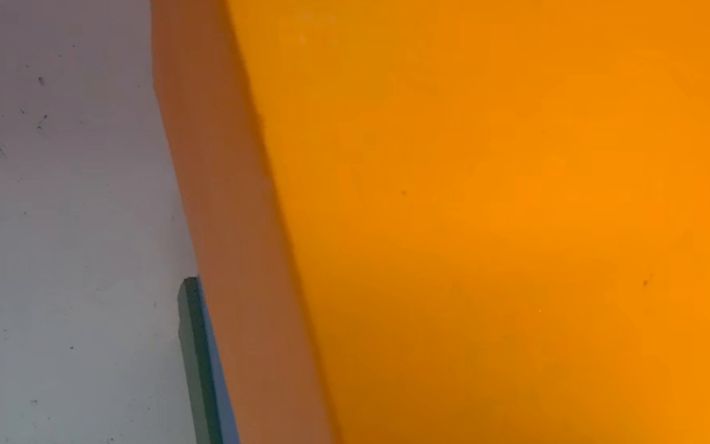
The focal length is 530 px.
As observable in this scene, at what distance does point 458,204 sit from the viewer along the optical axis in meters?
0.091

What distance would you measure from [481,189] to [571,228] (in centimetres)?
1.9

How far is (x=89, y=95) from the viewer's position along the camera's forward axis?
18.13 inches

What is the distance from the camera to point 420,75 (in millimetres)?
97

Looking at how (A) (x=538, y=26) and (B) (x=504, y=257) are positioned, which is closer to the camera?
(B) (x=504, y=257)

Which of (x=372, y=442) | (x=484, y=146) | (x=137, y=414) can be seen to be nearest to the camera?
(x=372, y=442)

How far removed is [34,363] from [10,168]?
0.392 feet

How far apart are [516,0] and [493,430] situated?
0.265ft

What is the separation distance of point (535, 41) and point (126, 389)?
0.363 m

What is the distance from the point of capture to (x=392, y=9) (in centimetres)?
10.0

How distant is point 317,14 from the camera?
0.096m

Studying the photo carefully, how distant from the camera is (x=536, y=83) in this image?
104 mm

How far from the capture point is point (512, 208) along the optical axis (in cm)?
9.3

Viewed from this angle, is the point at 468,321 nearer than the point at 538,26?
Yes

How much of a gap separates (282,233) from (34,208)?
15.13 inches

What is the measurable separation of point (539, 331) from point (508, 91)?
0.044 meters

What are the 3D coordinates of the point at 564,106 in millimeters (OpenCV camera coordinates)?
(43, -22, 105)

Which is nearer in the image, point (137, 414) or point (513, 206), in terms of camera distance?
point (513, 206)

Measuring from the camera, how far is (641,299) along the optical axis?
0.093m

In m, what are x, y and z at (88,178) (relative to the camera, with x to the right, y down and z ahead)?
(-0.168, -0.023, 0.437)

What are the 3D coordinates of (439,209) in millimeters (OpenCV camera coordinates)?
(15, -2, 89)

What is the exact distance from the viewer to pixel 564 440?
0.262 feet

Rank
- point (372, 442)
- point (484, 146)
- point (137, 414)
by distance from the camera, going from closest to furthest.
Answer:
1. point (372, 442)
2. point (484, 146)
3. point (137, 414)
